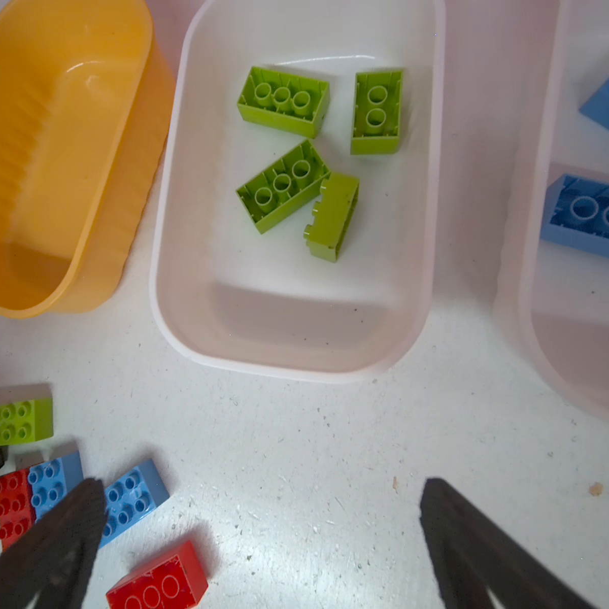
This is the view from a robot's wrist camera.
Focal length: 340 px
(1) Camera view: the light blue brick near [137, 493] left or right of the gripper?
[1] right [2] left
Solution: [2]
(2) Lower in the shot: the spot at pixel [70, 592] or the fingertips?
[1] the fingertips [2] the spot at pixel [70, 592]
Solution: [2]
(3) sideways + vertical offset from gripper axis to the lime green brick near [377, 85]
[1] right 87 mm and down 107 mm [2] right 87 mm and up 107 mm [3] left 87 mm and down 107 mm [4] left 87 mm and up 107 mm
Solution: [2]
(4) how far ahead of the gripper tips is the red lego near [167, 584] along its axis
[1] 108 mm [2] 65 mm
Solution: [2]
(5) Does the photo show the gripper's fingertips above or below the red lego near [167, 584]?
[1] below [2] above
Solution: [2]
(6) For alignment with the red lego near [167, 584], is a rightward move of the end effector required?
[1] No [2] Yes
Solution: [1]
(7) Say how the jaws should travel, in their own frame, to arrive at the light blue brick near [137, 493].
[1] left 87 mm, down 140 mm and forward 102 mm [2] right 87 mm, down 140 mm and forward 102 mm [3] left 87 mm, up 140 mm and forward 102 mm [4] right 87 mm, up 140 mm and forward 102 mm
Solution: [1]
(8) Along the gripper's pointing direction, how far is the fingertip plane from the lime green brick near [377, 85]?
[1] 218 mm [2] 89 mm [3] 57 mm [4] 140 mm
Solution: [1]
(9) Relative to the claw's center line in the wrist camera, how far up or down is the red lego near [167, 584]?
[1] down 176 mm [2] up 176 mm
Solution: [1]
